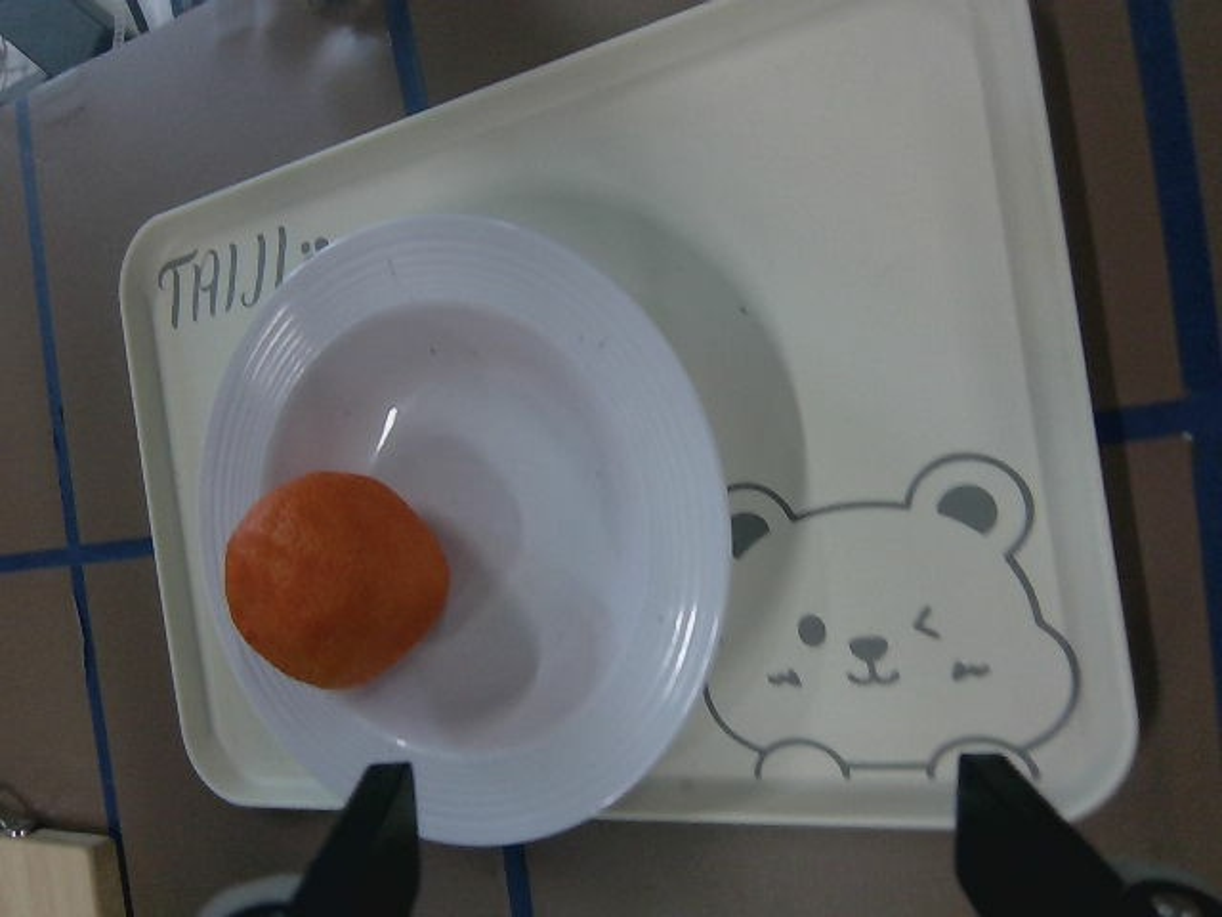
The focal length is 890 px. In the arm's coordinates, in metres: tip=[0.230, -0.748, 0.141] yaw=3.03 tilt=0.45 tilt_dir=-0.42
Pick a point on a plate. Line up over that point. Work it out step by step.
Plate: at (447, 358)
Where the gripper would land: (831, 642)
Error right in the picture ≈ -0.141 m
Error up in the picture ≈ 0.102 m
Picture right, in the arm's axes = (cos(yaw), sin(yaw)) = (cos(3.03), sin(3.03)) = (-0.994, 0.111)
Picture up, in the arm's axes = (-sin(yaw), cos(yaw)) = (-0.111, -0.994)
Move = error right * picture right + error up * picture up = -0.141 * (-0.994, 0.111) + 0.102 * (-0.111, -0.994) = (0.129, -0.117) m
Goal = tip + move = (0.230, -0.748) + (0.129, -0.117) = (0.359, -0.865) m
Length of the move = sqrt(0.129^2 + (-0.117)^2) = 0.174 m
Lined up before the move (within 0.02 m)? 0.174 >= 0.02, so no
